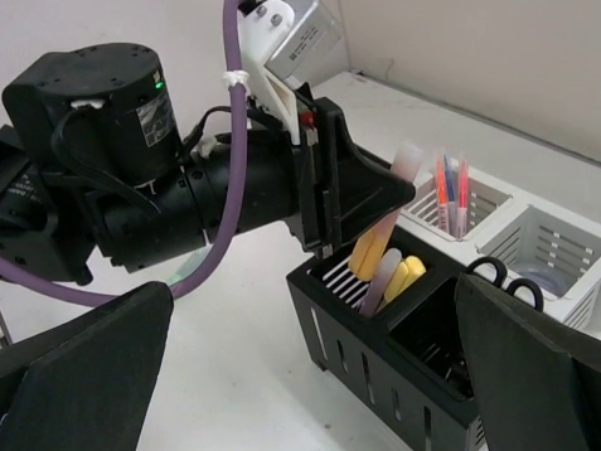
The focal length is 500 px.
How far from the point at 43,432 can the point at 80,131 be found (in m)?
0.173

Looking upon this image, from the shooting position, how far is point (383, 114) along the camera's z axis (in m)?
0.828

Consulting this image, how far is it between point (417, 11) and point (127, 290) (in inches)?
23.96

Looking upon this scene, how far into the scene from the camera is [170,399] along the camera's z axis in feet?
1.650

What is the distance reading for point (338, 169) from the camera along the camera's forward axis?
1.023 feet

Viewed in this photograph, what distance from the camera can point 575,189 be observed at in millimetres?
611

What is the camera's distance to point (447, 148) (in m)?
0.724

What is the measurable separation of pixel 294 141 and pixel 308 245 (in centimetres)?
7.0

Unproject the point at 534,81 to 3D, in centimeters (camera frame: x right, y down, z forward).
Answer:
(33.1, -20.4, 68.1)

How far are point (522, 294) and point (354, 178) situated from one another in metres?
0.148

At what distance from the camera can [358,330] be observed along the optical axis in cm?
36.5

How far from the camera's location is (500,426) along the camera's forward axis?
11.0 cm

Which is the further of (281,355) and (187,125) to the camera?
(187,125)

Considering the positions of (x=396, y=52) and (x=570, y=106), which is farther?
(x=396, y=52)

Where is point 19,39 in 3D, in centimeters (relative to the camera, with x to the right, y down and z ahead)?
(-37.2, -24.7, 67.7)

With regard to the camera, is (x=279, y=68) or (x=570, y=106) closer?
(x=279, y=68)

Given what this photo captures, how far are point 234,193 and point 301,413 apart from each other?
28.7 cm

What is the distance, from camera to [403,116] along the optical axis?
0.813 m

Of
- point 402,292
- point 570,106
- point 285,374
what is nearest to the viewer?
point 402,292

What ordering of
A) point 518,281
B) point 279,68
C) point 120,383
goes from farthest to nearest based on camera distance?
point 518,281
point 279,68
point 120,383

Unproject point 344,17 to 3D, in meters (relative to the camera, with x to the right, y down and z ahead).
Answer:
(0.085, -0.400, 0.948)

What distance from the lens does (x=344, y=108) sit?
0.864 m

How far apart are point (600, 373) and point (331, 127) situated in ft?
0.729
